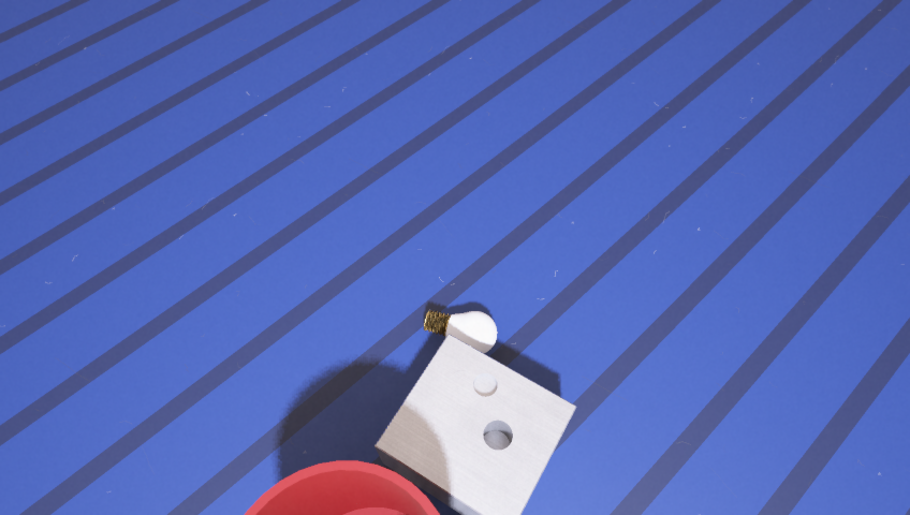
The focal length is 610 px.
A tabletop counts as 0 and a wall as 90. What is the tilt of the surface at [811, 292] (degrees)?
0°
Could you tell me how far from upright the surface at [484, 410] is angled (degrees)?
90°
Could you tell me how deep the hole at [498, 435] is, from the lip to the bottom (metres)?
0.02 meters
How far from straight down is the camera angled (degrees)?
30°
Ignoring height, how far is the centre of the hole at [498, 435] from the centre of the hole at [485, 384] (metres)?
0.02 meters
